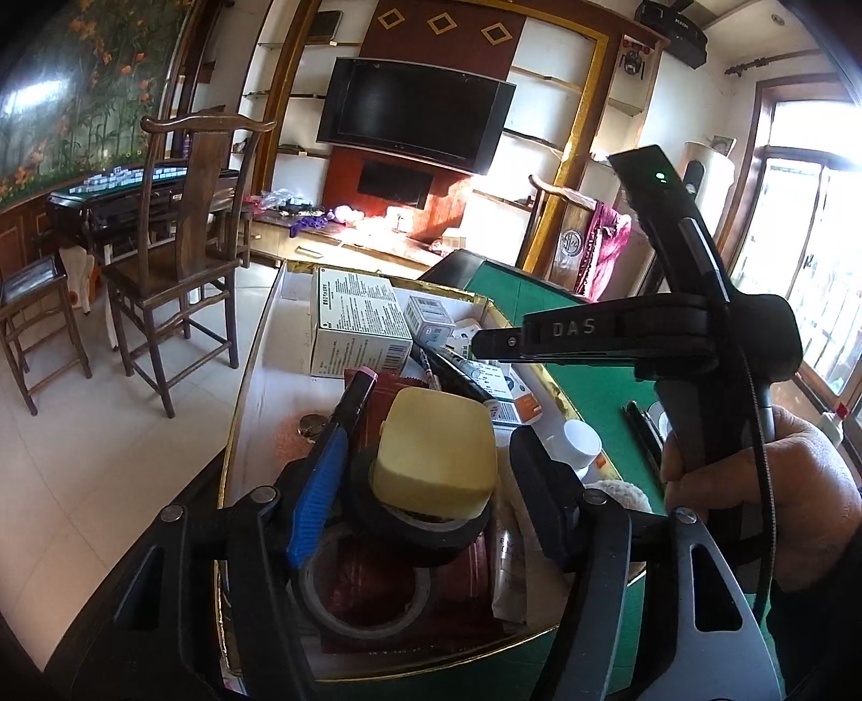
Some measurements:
| required jaw opening for the yellow block at (435, 466) | 4.2 cm |
| the wall-mounted television at (435, 115) depth estimate | 172.9 cm |
| depth at the yellow block at (435, 466) | 10.6 cm |
| the black tape roll at (423, 543) z-depth | 10.3 cm |
